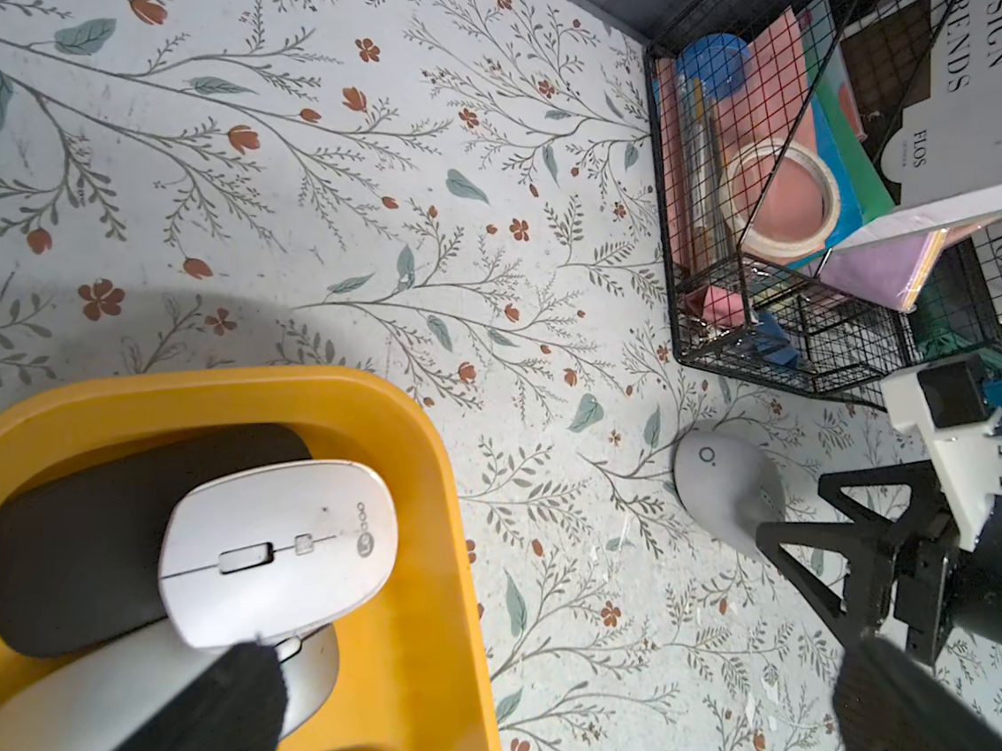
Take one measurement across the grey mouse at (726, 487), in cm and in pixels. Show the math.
Physical span ≈ 6.6 cm
Edge pixels: (707, 531), (749, 440)
Apparent span = sqrt((749 - 707)^2 + (531 - 440)^2) = 100 px
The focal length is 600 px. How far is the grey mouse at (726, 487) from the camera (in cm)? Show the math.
Distance from the camera = focal length * physical span / apparent span = 600 * 6.6 / 100 = 39.6 cm
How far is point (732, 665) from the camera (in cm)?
39.7
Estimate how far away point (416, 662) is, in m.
0.26
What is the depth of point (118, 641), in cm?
20.6
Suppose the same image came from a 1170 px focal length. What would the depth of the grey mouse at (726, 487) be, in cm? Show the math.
Distance from the camera = focal length * physical span / apparent span = 1170 * 6.6 / 100 = 77.2 cm
